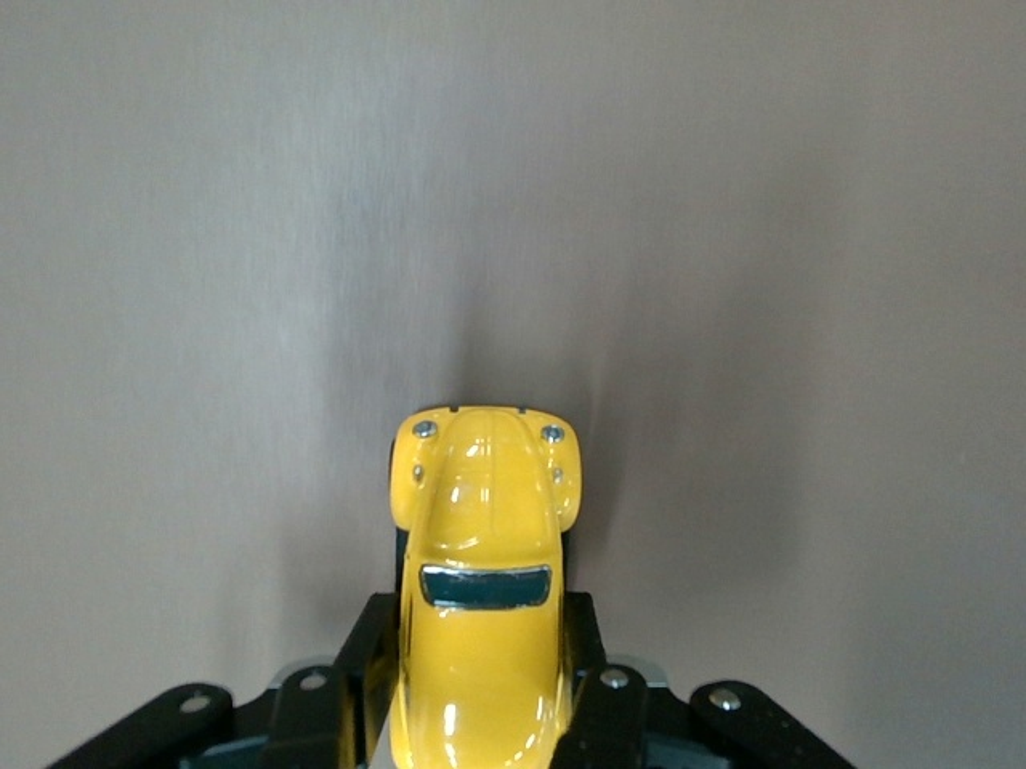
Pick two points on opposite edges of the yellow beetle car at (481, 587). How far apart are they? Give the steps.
True span ≈ 3.6 cm
Edges: (401, 587), (563, 587)
Span in the image = 563 − 401 = 162 px
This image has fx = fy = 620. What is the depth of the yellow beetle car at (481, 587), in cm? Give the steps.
Depth = focal length × true span ÷ span in the image = 620 × 3.6 ÷ 162 = 13.8 cm
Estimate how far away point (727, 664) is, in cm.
17.2
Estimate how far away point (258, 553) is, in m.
0.160
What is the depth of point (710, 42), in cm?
15.3
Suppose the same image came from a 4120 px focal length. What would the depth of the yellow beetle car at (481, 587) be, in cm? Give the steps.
Depth = focal length × true span ÷ span in the image = 4120 × 3.6 ÷ 162 = 91.6 cm
